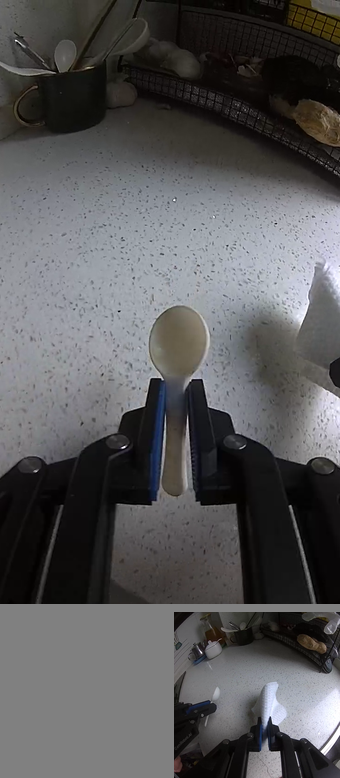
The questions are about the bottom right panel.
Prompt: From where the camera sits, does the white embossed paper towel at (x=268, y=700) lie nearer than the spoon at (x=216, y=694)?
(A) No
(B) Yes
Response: B

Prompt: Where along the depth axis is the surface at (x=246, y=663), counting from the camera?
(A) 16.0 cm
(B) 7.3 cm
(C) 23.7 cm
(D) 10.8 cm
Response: C

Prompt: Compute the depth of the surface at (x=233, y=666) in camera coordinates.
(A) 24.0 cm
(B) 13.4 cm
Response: A

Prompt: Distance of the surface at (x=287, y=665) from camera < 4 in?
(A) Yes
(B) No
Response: B

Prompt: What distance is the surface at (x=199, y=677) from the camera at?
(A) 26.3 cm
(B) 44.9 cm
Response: A

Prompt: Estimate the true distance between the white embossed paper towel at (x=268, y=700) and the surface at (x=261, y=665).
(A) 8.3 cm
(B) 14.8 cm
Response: B

